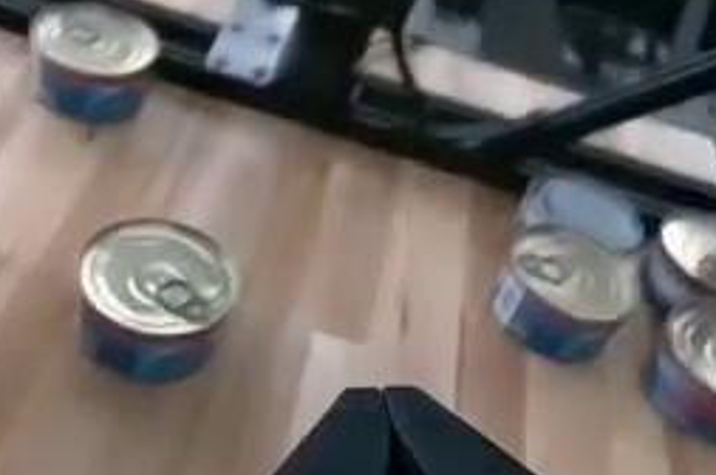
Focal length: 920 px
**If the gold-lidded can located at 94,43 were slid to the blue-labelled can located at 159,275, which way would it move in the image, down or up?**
down

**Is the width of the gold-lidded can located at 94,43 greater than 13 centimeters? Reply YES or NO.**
NO.

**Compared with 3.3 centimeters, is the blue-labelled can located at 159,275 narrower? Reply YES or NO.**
NO.

